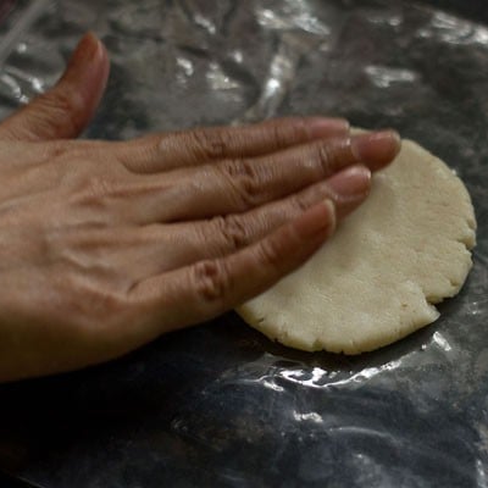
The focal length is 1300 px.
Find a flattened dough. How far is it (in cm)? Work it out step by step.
Pixel: (378, 265)
Endpoints: (283, 343), (464, 187)
Apparent size = sqrt((464 - 283)^2 + (343 - 187)^2) = 239 px
Actual size: about 6.8 cm
Depth = focal length * actual size / apparent size = 1300 * 6.8 / 239 = 37.0 cm
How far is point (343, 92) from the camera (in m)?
0.429
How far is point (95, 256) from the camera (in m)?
0.338
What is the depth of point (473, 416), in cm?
35.3
